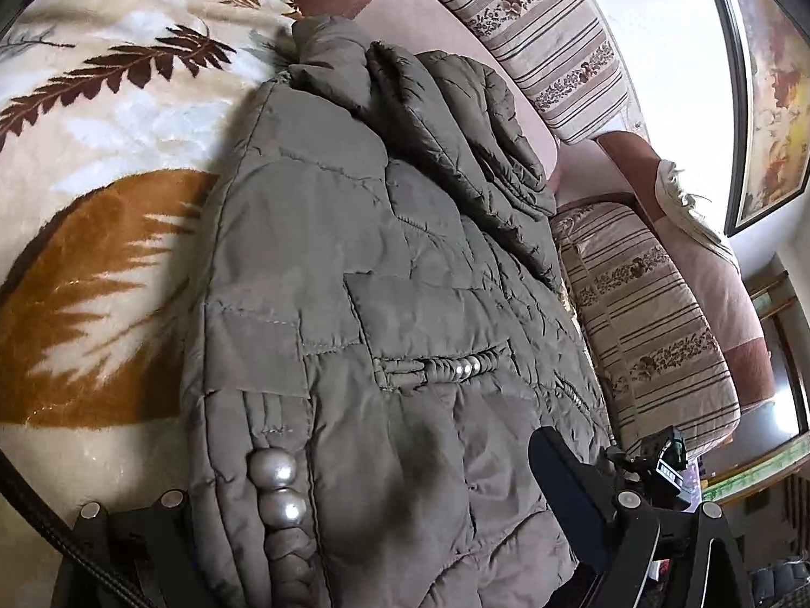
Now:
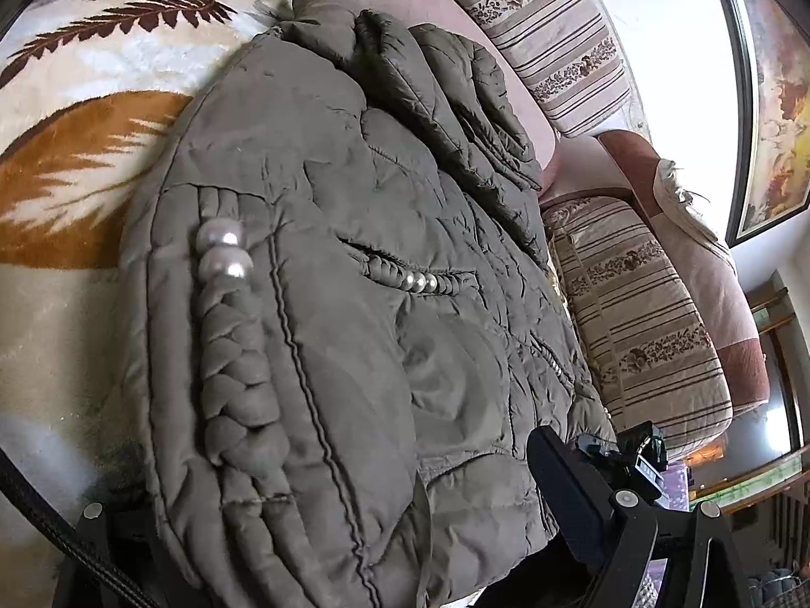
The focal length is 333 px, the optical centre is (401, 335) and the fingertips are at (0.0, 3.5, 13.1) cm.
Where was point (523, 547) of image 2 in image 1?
[556, 582]
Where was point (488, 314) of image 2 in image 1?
[522, 380]
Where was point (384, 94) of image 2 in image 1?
[406, 144]
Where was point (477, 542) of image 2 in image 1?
[527, 593]
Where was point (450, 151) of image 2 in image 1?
[472, 198]
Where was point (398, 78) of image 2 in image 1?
[422, 130]
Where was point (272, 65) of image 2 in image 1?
[288, 139]
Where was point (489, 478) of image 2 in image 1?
[535, 539]
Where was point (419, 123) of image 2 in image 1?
[441, 172]
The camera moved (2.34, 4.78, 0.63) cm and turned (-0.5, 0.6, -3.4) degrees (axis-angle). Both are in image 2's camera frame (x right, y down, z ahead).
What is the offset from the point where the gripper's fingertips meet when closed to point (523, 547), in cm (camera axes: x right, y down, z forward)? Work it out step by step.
Match in image 1: (556, 582)
Lens distortion: too large to triangulate
Depth by eye ≈ 15.5 cm
Right of the camera ≈ 7.0 cm
Down from the camera ≈ 12.3 cm
From the fingertips = (right, down, depth) - fingertips = (7.0, 12.3, 15.5) - (0.0, 3.5, 13.1) = (7.0, 8.8, 2.4) cm
Between the fingers? no
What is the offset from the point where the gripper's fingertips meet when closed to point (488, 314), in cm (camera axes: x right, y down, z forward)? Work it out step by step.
Match in image 1: (522, 380)
Lens distortion: small
With the camera's turn undone = (522, 380) rotated by (0.5, -0.6, 3.4) degrees = (515, 384)
Shift in y = 384 - 314 = 70 px
Pixels from centre = 384 - 335 = 49 px
Depth = (focal length × move down - pixels from centre × move ahead) / shift = (333 × 4.78 - 49 × 0.63) / 70 = (1591.74 - 30.87) / 70 = 1560.87 / 70 = 22.3 cm
Right of the camera = (x - centre x) × depth / focal length = (488 - 401) × 22.3 / 333 = 5.8 cm
Down from the camera = (y - centre y) × depth / focal length = (314 - 335) × 22.3 / 333 = -1.4 cm
From the fingertips = (right, down, depth) - fingertips = (5.8, -1.4, 22.3) - (0.0, 3.5, 13.1) = (5.8, -4.9, 9.2) cm
Between the fingers? no
